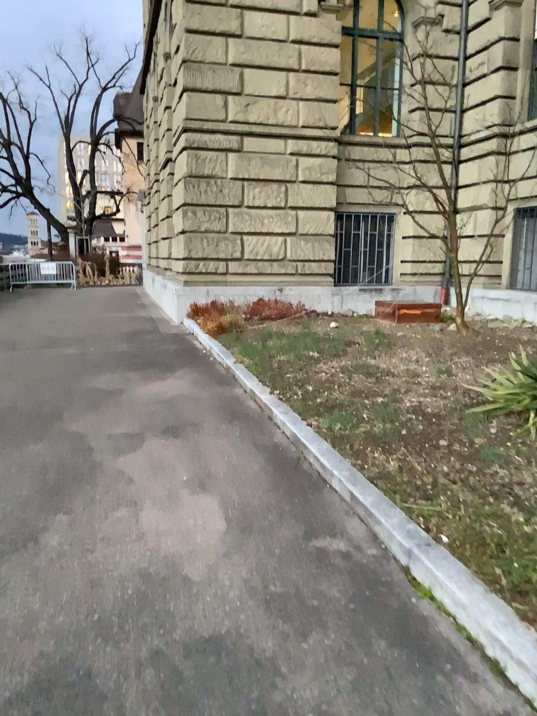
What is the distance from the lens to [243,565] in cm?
272

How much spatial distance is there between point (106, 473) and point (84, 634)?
1.66m

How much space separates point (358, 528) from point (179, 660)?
127 cm

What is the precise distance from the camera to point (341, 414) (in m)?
4.71

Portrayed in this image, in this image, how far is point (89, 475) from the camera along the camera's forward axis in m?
3.77

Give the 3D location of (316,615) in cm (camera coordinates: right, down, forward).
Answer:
(19, 106, 236)

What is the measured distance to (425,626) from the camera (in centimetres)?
231

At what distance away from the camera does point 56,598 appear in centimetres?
246

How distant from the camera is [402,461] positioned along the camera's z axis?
12.3ft

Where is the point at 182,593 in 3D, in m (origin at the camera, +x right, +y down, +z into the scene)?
(-0.36, 1.03, 2.50)

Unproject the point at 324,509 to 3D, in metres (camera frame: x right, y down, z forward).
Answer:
(0.32, 0.89, 3.32)

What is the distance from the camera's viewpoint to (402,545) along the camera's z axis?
2732 millimetres

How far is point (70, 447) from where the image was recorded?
4.25 m

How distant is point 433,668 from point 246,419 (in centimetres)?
302

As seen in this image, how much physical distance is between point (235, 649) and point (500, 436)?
2.69 metres

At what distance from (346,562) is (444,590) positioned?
508mm

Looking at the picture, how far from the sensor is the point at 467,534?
2875mm

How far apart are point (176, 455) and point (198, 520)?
100 cm
